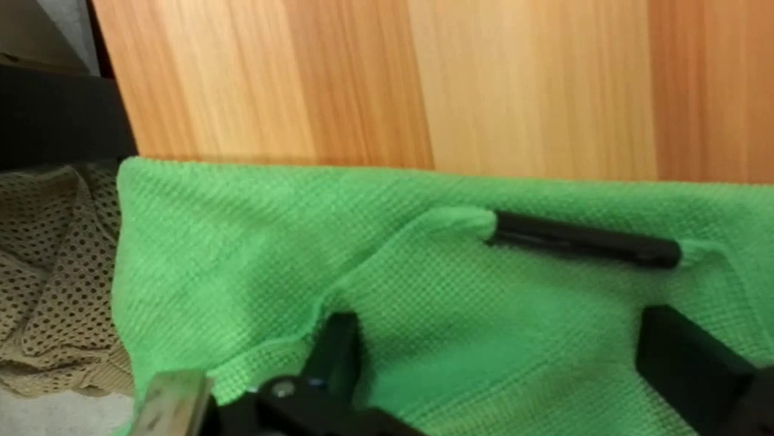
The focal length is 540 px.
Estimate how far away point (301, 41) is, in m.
0.149
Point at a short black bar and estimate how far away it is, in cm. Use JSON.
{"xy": [584, 239], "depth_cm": 14.9}
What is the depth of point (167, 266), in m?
0.155
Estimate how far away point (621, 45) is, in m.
0.153
